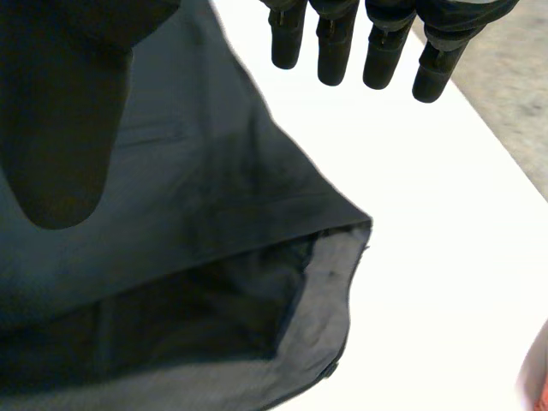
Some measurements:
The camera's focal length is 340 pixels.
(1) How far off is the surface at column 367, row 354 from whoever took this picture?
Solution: 28.0 centimeters.
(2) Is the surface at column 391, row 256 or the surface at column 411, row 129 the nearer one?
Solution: The surface at column 391, row 256.
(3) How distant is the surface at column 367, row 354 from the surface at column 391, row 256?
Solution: 10.6 centimeters.
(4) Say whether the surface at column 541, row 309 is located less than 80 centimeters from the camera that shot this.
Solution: Yes.
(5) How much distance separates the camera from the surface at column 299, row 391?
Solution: 24.4 centimeters.
